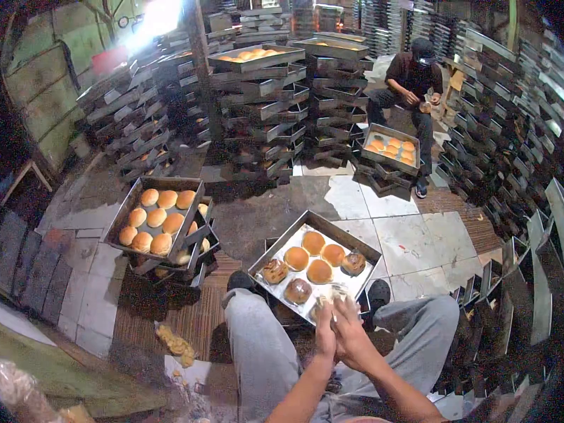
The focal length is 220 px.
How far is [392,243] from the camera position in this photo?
1146 millimetres

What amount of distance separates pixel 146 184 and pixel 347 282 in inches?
41.39

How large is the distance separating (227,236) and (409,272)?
3.508 feet

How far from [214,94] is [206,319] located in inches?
52.16

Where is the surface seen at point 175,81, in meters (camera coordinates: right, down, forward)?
(-0.772, -0.965, 1.246)

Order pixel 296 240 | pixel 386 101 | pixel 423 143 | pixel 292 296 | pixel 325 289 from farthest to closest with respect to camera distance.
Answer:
pixel 386 101
pixel 423 143
pixel 296 240
pixel 292 296
pixel 325 289

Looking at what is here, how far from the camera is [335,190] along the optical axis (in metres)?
1.414

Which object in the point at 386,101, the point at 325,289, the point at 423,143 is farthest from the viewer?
the point at 386,101

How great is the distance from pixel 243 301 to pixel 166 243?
456 millimetres

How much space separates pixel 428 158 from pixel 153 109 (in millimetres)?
1969

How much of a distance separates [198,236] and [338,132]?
109.8cm

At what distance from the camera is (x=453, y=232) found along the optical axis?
1113 millimetres

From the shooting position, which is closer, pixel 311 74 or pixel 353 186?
pixel 311 74

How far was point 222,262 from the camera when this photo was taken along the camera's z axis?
113.6cm

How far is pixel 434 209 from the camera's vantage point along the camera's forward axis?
4.108ft

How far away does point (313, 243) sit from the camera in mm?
959

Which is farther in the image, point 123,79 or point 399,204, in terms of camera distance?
point 399,204

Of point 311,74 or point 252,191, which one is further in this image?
point 252,191

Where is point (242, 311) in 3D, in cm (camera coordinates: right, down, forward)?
(-9.1, 23.4, 46.5)

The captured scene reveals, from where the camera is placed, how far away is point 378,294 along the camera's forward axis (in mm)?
894

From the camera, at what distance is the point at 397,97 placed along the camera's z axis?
1.403 meters

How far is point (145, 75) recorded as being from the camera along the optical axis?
39.93 inches

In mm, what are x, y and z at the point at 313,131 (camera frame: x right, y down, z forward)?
(205, -509, 1312)
